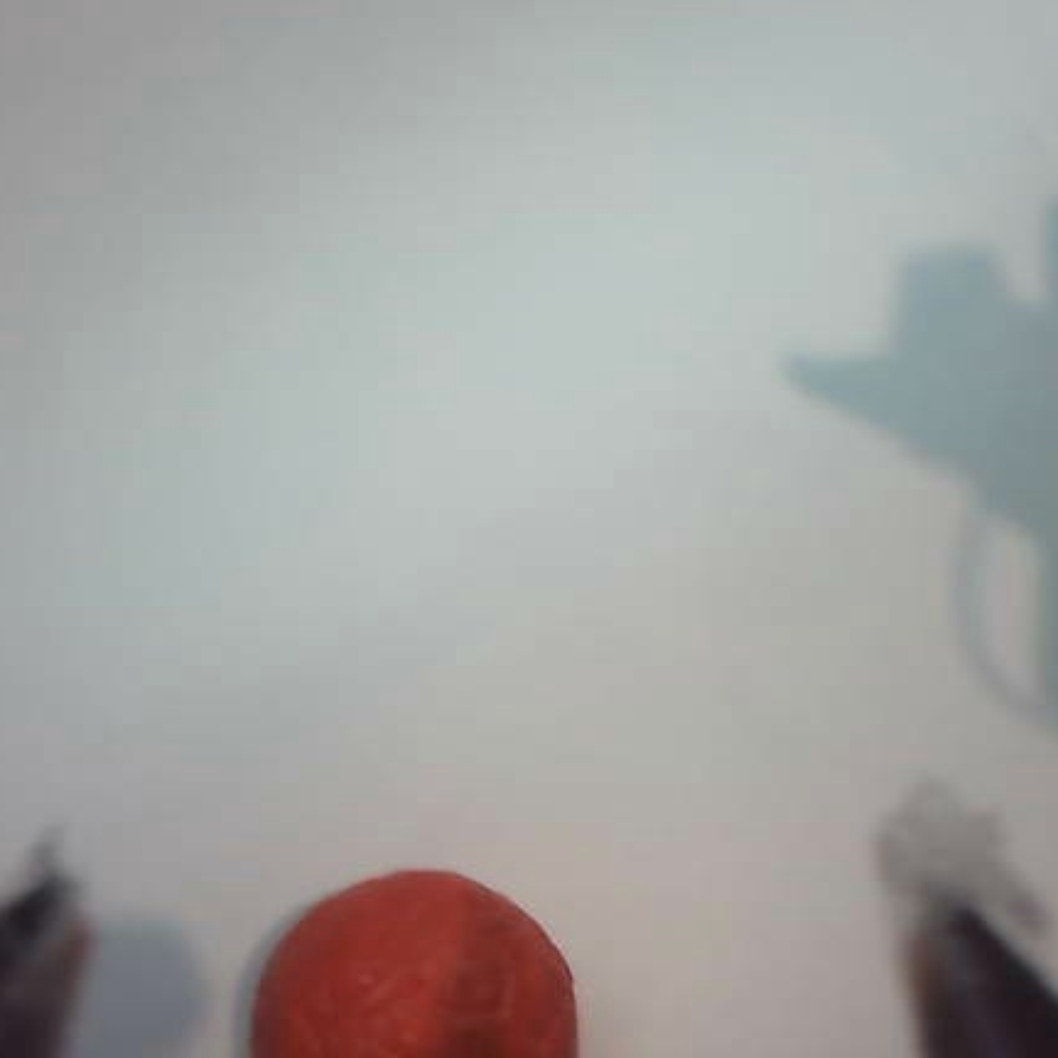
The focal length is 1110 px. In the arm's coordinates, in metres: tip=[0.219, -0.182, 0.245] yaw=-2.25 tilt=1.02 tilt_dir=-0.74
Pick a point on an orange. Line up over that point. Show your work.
Orange: at (418, 968)
Going straight down, the gripper lands at: (471, 1023)
Offset right in the image ~ -0.012 m
Offset up in the image ~ 0.010 m
Image right, in the arm's axes = (cos(yaw), sin(yaw)) = (cos(-2.25), sin(-2.25)) = (-0.628, -0.778)
Image up, in the arm's axes = (-sin(yaw), cos(yaw)) = (0.778, -0.628)
Move = offset right * image right + offset up * image up = -0.012 * (-0.628, -0.778) + 0.010 * (0.778, -0.628) = (0.015, 0.003) m
Goal = tip + move = (0.219, -0.182) + (0.015, 0.003) = (0.234, -0.179) m
Length of the move = sqrt(0.015**2 + 0.003**2) = 0.015 m
Lined up to begin with (within 0.02 m)? 0.015 < 0.02, so yes
